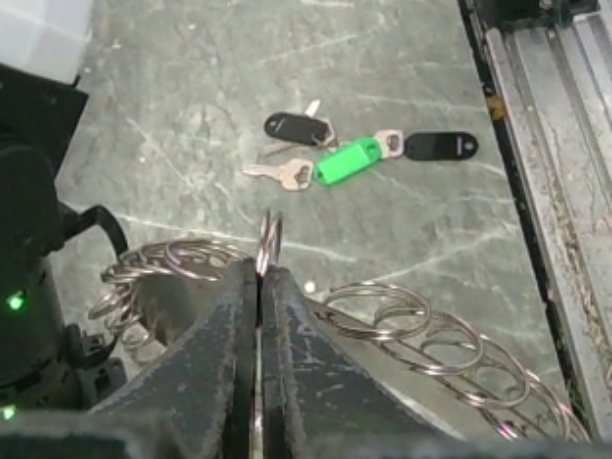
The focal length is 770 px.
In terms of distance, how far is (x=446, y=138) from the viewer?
51.5cm

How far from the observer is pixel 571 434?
1.353ft

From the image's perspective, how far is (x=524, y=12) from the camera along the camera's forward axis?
1.795 feet

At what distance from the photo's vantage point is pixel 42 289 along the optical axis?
27.4 cm

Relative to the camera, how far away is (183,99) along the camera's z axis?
0.591 meters

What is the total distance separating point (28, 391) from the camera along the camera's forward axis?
12.11 inches

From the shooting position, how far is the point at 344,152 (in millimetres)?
523

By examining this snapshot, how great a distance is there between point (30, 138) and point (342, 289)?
0.859 feet

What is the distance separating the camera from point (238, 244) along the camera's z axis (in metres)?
0.512

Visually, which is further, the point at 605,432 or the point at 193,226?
the point at 193,226

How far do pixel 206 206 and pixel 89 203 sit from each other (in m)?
0.094

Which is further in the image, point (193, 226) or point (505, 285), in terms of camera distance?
point (193, 226)

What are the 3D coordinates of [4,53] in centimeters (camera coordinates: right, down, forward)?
(-9.1, -5.3, 22.6)

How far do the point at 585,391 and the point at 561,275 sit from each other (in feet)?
0.226

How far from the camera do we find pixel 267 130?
1.812ft

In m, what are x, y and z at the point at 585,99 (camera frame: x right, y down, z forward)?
(0.185, -0.087, 0.514)

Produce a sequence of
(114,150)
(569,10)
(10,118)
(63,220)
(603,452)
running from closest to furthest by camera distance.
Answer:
(603,452) < (10,118) < (63,220) < (569,10) < (114,150)

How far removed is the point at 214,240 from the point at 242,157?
6.8 cm

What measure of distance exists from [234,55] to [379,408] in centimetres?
54.4

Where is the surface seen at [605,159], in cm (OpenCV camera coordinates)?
(18.7, -4.4, 48.8)

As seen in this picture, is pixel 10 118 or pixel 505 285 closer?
pixel 10 118

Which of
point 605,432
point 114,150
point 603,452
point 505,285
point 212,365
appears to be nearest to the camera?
point 603,452

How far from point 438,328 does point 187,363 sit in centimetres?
37.0
